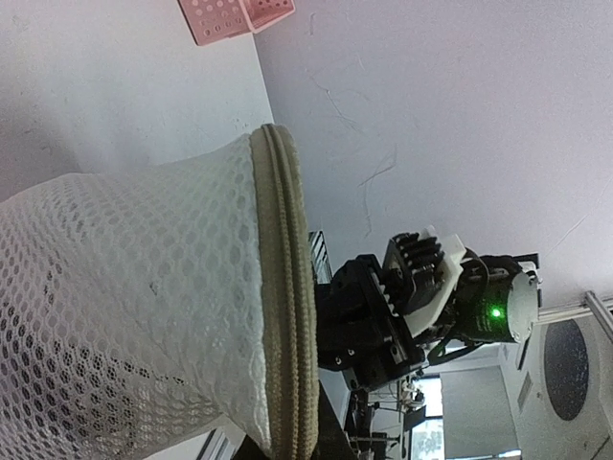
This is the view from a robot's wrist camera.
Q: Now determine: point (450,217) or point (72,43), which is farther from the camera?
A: point (450,217)
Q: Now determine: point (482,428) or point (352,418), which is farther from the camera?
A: point (482,428)
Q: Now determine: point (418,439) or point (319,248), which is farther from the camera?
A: point (418,439)
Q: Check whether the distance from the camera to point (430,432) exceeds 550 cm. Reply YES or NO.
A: NO.
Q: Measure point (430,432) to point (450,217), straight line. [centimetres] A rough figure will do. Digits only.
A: 462
